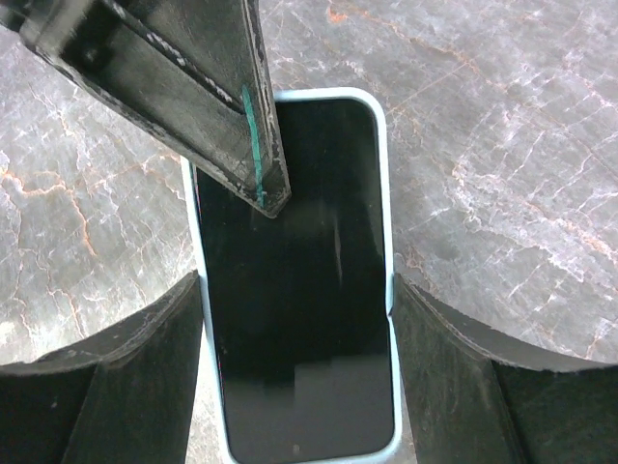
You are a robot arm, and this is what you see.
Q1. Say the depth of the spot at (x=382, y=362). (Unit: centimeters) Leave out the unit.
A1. 14.9

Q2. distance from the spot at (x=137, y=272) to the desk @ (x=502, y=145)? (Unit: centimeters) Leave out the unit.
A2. 26.2

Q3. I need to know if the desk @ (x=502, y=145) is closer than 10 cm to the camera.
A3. no

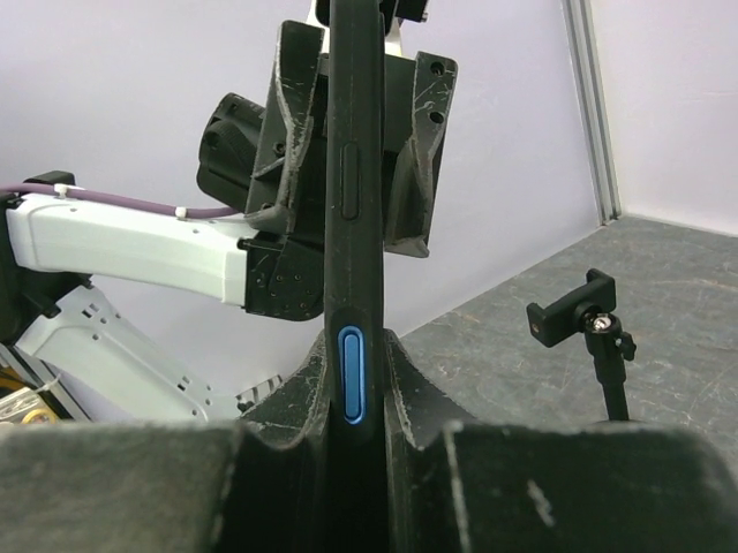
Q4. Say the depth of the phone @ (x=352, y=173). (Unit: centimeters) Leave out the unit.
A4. 9.6

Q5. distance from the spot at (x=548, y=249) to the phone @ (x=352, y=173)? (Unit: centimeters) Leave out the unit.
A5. 88.7

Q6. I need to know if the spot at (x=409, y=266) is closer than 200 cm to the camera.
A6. yes

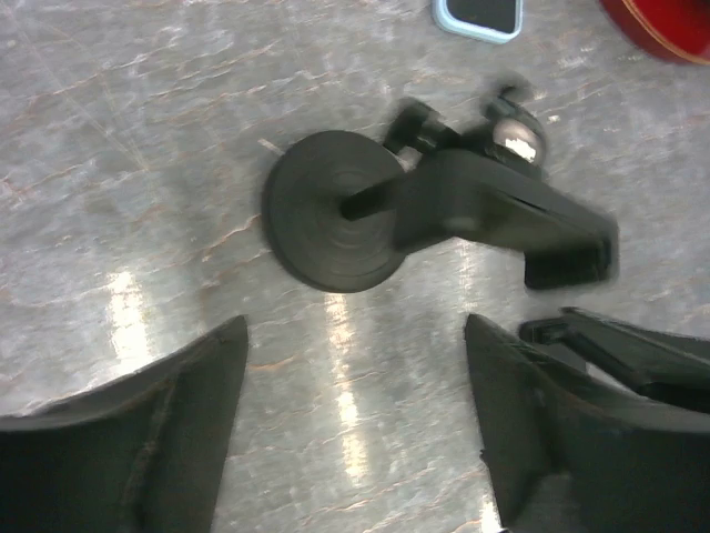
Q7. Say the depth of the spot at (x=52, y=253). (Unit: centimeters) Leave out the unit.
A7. 25.1

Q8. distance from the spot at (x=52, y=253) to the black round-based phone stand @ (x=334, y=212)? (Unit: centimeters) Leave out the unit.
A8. 16.9

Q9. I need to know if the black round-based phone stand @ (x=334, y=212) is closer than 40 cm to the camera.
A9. yes

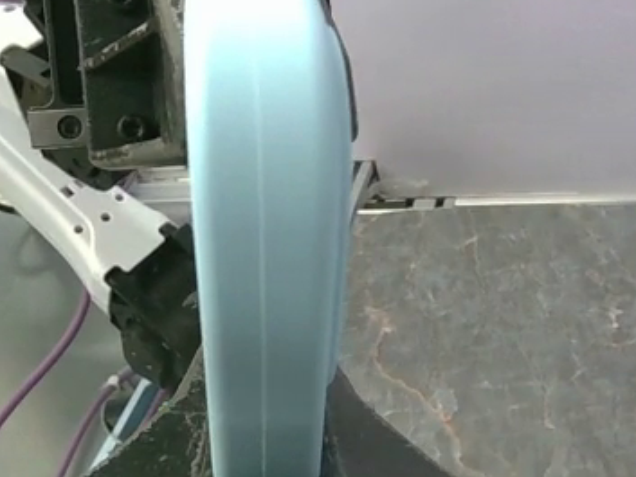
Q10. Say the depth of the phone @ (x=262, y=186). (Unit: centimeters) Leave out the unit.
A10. 5.6

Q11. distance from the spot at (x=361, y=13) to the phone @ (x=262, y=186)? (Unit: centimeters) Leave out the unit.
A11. 61.7

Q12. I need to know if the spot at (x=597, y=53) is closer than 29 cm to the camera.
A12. no

